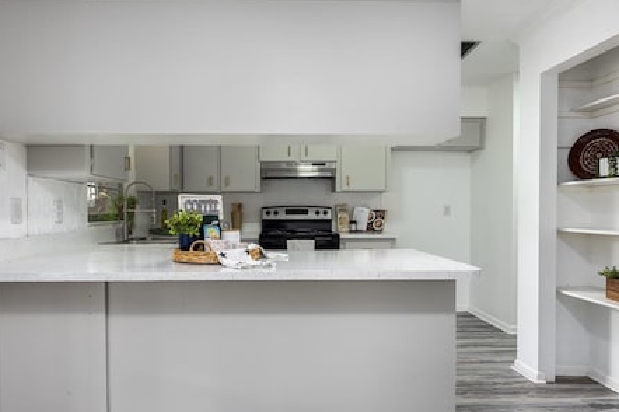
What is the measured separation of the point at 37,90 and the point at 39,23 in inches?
12.7

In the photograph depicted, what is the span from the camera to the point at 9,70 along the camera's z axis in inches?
96.0

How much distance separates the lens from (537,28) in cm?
346

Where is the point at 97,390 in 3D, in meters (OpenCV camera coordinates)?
(-0.94, 0.82, 2.30)

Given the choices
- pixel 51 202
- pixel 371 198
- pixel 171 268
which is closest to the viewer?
pixel 171 268

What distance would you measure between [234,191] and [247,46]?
2.81 meters

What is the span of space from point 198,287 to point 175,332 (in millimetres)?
227

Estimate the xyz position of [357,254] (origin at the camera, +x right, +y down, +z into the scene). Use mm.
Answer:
(283, 281, 2958)

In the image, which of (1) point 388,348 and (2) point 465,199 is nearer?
(1) point 388,348

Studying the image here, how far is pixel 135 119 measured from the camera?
96.4 inches

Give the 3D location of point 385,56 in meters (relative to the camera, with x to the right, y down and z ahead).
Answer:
(0.37, -0.73, 2.47)

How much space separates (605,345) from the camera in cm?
340

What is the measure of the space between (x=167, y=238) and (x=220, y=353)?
2.53 metres

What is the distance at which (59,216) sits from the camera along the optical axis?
3.13m

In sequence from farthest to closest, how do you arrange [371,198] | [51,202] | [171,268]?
[371,198] → [51,202] → [171,268]

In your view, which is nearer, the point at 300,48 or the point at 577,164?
the point at 300,48

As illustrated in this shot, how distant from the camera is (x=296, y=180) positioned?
18.0 ft

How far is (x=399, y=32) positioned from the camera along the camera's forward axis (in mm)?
2467

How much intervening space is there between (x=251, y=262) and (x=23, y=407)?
121 centimetres

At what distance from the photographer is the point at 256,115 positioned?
8.06 ft

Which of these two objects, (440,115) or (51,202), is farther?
(51,202)

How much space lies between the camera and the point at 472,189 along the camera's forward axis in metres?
5.70

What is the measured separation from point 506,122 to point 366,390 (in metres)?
3.47
